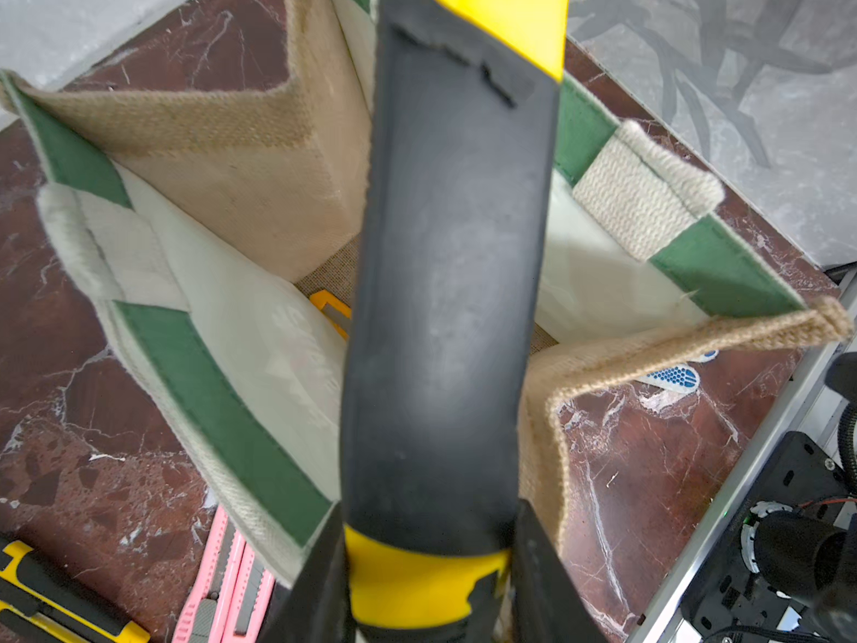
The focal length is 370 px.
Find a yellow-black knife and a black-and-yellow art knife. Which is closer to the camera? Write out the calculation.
Yellow-black knife: at (48, 594), depth ≈ 26.8 cm
Black-and-yellow art knife: at (449, 272), depth ≈ 5.9 cm
Depths: 5.9 < 26.8
Closer: black-and-yellow art knife
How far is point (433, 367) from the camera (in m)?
0.062
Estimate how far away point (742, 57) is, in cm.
37.2
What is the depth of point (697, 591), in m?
0.318
